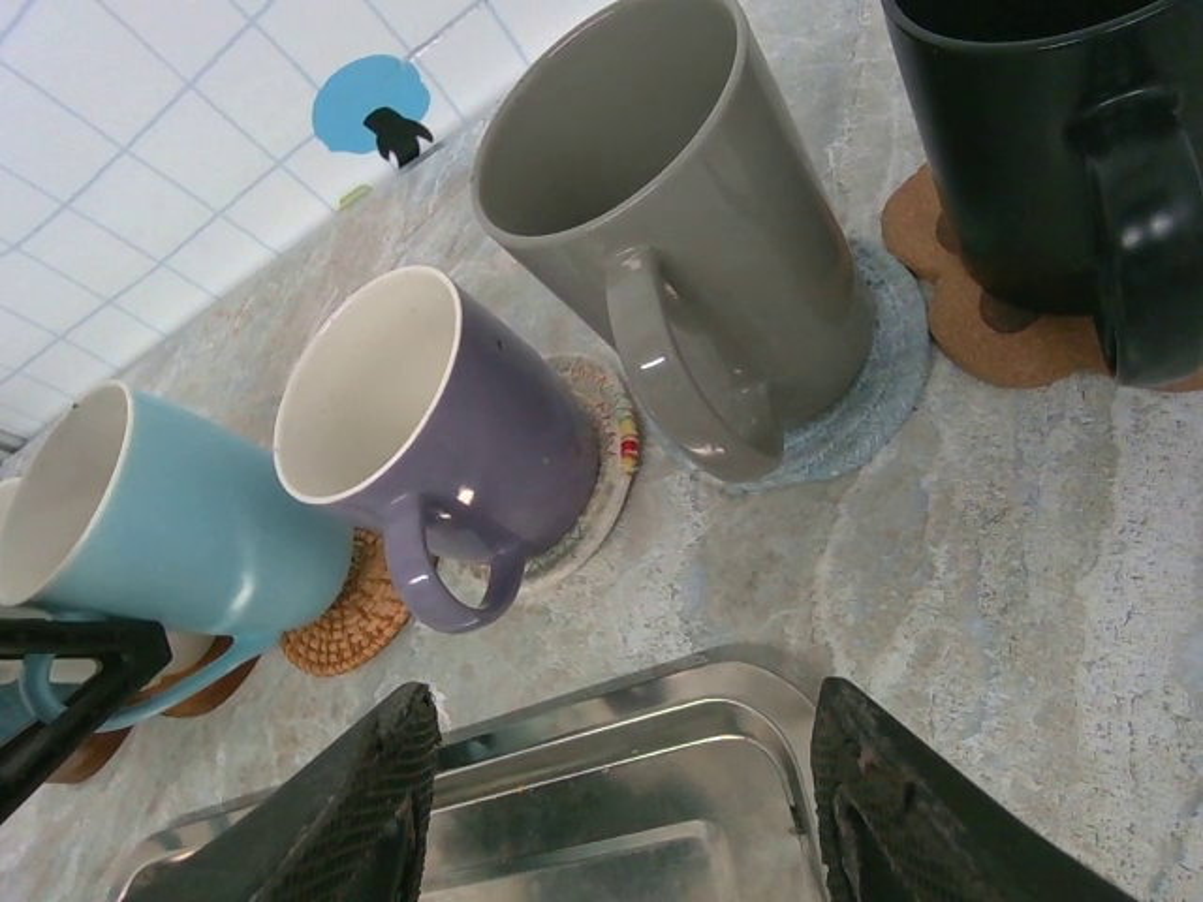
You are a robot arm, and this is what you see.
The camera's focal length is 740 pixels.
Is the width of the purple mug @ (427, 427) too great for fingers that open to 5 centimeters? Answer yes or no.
yes
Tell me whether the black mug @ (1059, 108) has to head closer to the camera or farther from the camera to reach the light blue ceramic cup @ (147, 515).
farther
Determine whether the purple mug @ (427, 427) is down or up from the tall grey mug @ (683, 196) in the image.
down
